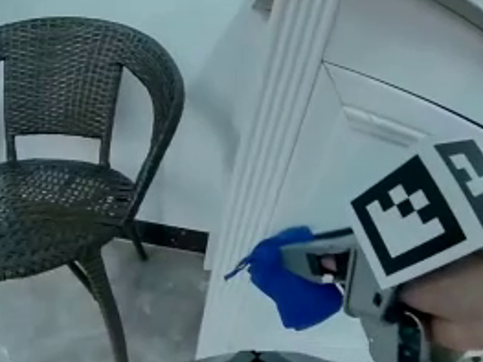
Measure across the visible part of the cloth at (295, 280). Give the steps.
Physical size ~ 10.7 cm
Edges: (259, 244), (329, 314)
Size in the image = sqrt((329 - 259)**2 + (314 - 244)**2) = 99 px
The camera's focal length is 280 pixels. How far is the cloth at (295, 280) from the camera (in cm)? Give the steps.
Distance from the camera = focal length * physical size / size in the image = 280 * 10.7 / 99 = 30.3 cm
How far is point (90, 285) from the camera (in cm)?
34.1
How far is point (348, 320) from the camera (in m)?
0.443
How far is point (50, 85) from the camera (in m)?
0.491
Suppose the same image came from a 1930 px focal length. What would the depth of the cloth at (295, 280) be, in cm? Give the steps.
Distance from the camera = focal length * physical size / size in the image = 1930 * 10.7 / 99 = 208.6 cm
